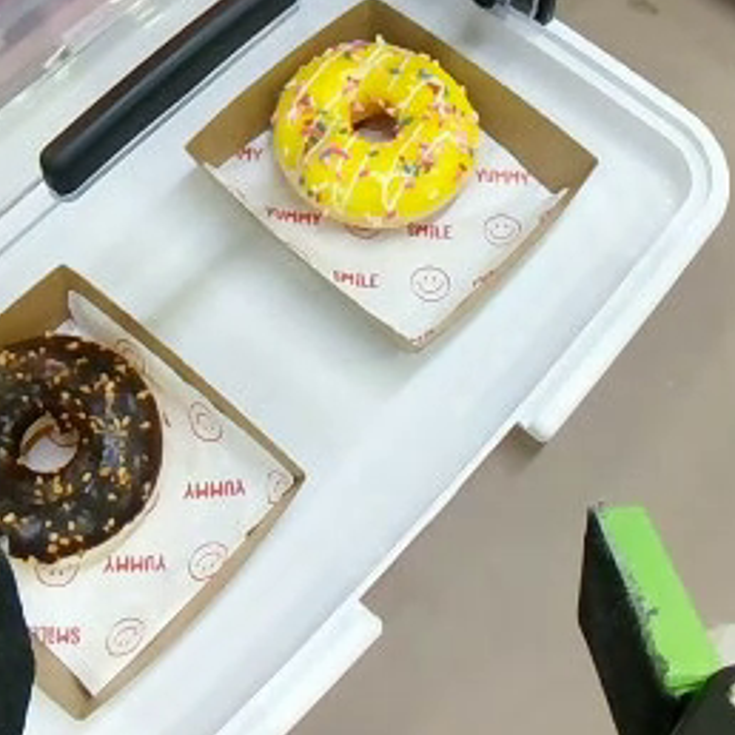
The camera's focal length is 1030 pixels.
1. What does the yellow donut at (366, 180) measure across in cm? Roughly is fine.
9 centimeters
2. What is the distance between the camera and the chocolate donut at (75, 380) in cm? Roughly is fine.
41 centimeters
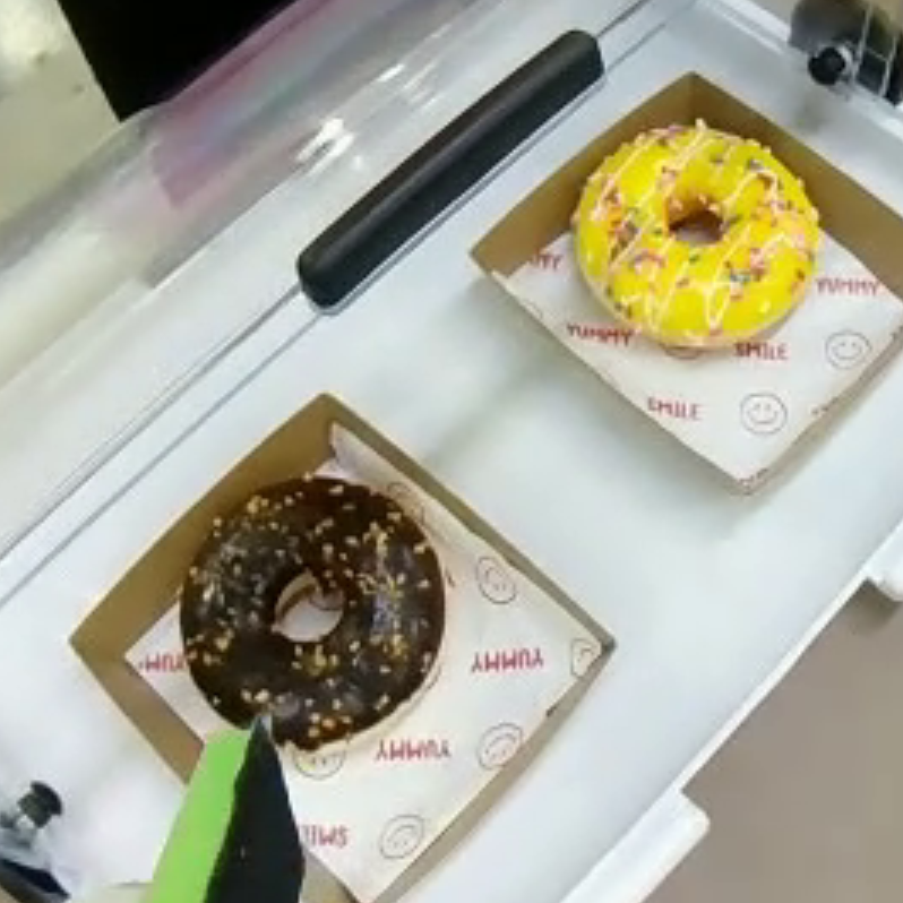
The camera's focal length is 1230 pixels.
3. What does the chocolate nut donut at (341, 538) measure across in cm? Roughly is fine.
9 centimeters
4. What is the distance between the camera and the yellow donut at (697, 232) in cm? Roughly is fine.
48 centimeters
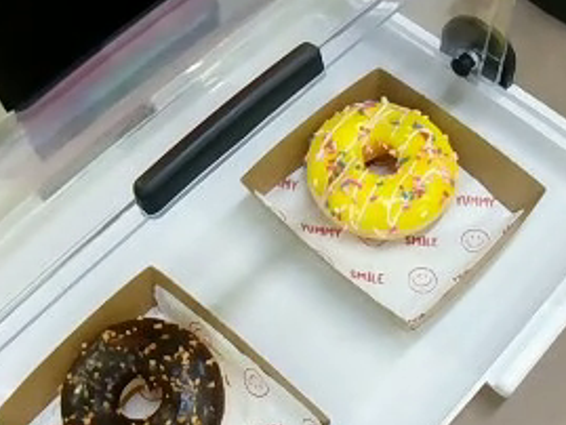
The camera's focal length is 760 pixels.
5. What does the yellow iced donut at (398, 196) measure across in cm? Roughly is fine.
9 centimeters
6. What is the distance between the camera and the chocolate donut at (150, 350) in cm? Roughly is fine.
41 centimeters
